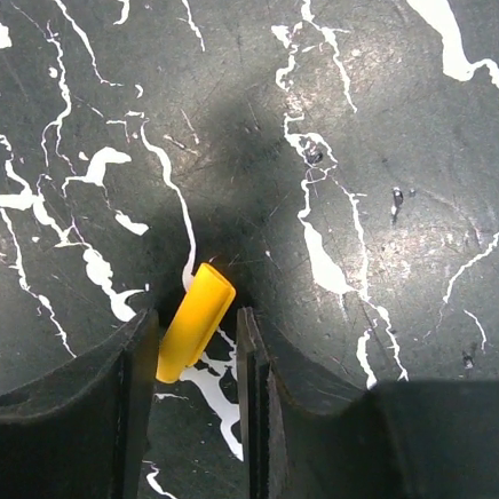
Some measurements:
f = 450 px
What's the yellow-capped pen at (202,310)'s width?

About 1.4cm across.

